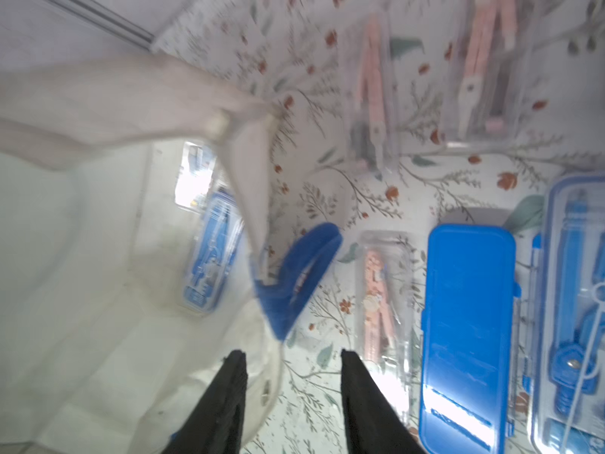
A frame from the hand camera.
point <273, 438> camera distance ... 0.314 meters
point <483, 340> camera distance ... 0.178 meters
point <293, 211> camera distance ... 0.298 meters
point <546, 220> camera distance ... 0.160 meters
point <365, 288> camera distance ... 0.243 meters
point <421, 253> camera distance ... 0.214 meters
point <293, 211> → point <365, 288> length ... 0.113 meters
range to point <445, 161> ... 0.203 meters
